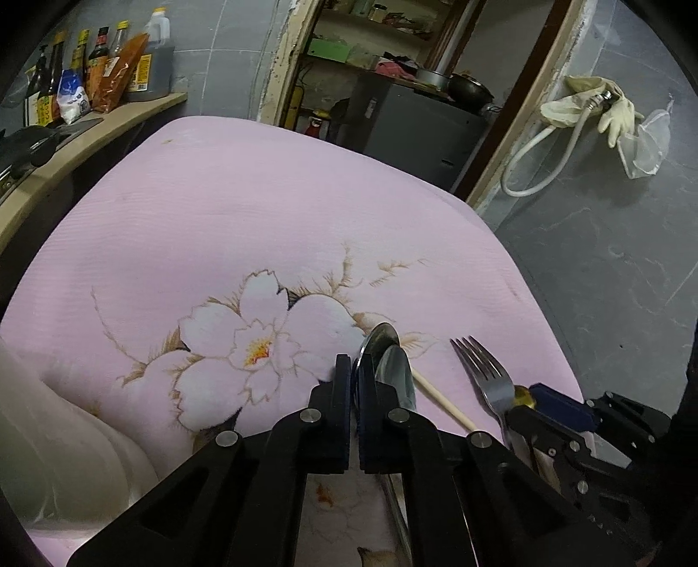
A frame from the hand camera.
Prompt: Find the depth of the surface at <515, 354>. Report lengths in cm.
Response: 18.2 centimetres

Prompt: Are the camera and the surface at <184, 469> separated by more than 9 centimetres? Answer yes or no.
Response: no

Prompt: If you stretched a string from the surface at <184, 469> straight to the surface at <240, 388>, how long would it be, in cm?
Response: 5.9 centimetres

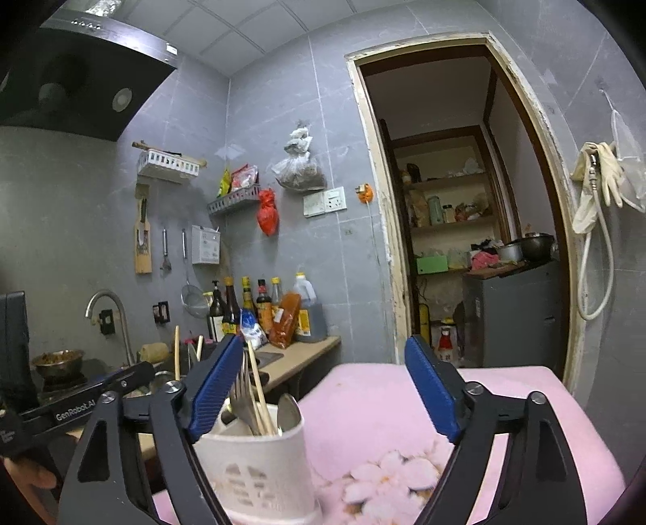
Prompt: Find the depth of the surface at <430, 170>. Report lengths in cm.
Response: 193.6 centimetres

Prompt: Are the camera and the surface at <427, 85> separated by more than 300 centimetres? Answer yes or no.
Response: no

Prompt: If you stretched a string from the surface at <250, 248> straight to the surface at <427, 85>, how long would it be, in cm?
Response: 169.8 centimetres

